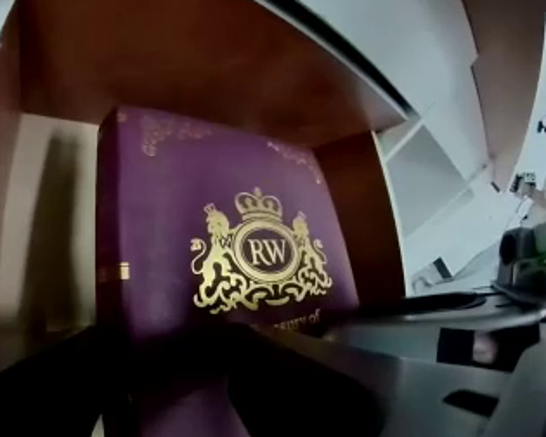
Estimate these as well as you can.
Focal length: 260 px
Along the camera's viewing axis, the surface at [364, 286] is 0.25m out.
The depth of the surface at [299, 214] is 0.15m.
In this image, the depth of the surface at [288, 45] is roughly 0.12m.
